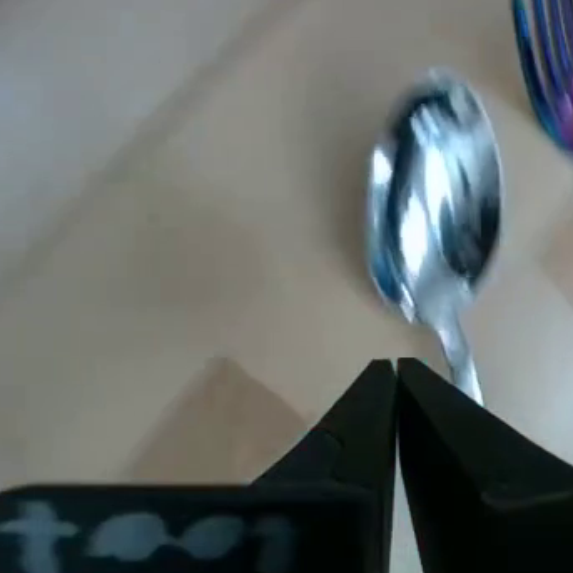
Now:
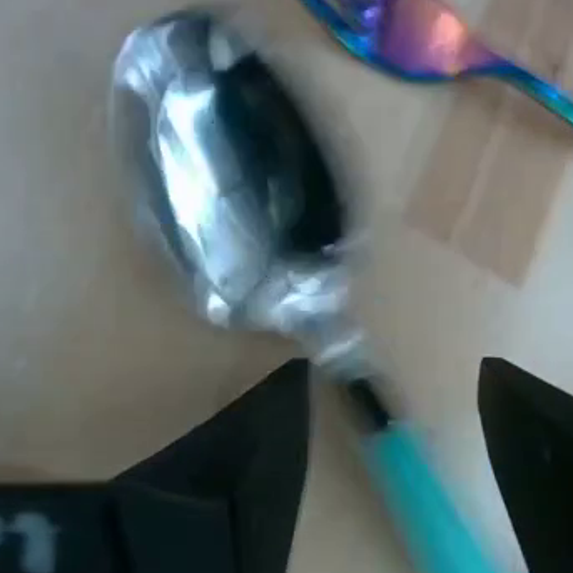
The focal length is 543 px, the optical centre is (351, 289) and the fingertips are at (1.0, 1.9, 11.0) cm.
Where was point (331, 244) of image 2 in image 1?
[475, 273]
